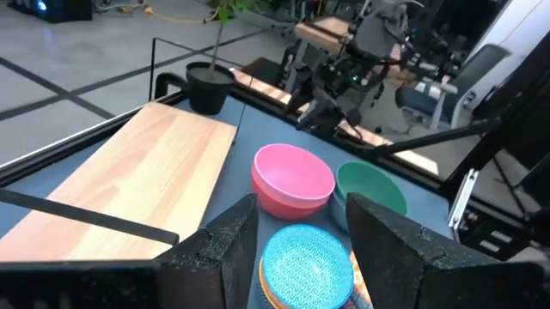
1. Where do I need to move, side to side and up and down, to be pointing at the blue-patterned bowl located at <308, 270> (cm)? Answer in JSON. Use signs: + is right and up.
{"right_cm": 2.9, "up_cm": -21.0}
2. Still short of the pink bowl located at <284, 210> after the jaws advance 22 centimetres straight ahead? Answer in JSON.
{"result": true}
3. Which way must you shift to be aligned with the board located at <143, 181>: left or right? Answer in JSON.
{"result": "left"}
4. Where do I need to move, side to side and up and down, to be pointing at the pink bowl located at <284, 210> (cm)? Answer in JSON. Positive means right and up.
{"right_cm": 0.0, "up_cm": -19.3}
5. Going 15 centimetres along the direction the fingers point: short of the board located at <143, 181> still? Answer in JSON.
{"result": true}
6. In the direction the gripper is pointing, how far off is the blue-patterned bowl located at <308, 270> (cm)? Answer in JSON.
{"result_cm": 19.6}
